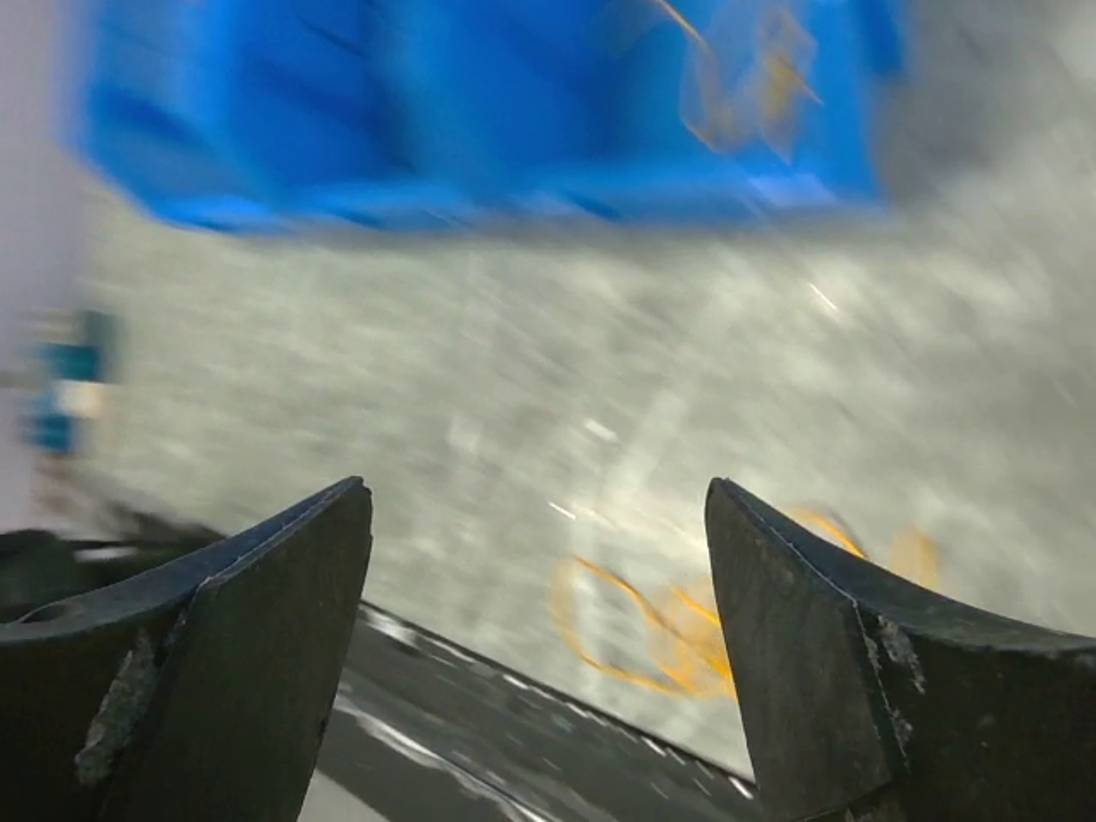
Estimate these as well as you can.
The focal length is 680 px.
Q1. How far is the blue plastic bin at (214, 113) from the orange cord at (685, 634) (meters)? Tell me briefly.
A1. 0.334 m

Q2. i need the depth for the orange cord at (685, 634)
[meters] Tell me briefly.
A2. 0.300 m or so.

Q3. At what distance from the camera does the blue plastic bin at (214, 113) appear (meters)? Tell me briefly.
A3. It's 0.325 m away.

